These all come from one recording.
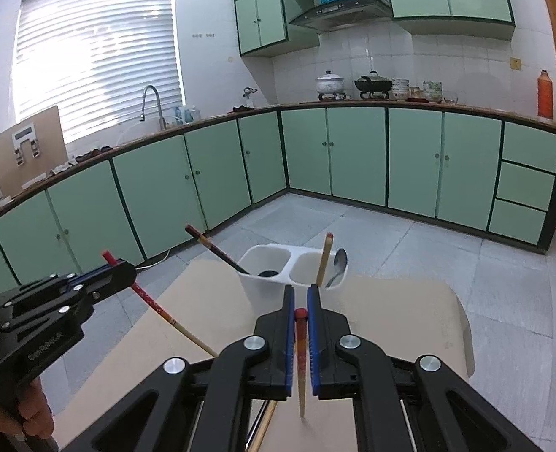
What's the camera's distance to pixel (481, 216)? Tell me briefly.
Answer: I'd say 47 in.
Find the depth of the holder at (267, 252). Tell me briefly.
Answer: 15 in.
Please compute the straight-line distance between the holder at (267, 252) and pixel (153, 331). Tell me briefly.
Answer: Roughly 11 in in a straight line.
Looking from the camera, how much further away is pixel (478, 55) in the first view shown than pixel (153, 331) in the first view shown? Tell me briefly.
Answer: My estimate is 27 in.
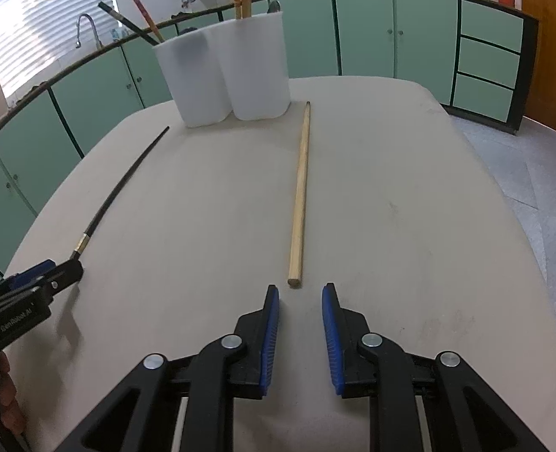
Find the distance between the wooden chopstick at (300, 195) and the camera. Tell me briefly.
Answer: Maybe 7 in.
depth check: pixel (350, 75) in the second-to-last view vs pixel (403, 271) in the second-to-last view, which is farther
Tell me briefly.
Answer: I'd go with pixel (350, 75) in the second-to-last view.
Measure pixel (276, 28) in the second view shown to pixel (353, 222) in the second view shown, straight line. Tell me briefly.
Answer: Around 8 in.
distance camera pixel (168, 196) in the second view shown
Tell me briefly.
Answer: It's 8 in away.
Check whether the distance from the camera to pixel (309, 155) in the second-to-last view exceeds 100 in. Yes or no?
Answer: no
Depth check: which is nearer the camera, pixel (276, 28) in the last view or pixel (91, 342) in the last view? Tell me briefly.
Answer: I'd say pixel (91, 342) in the last view.
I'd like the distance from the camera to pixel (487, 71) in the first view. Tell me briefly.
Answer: 44 in, roughly.
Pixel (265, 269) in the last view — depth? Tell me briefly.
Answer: About 6 in from the camera.
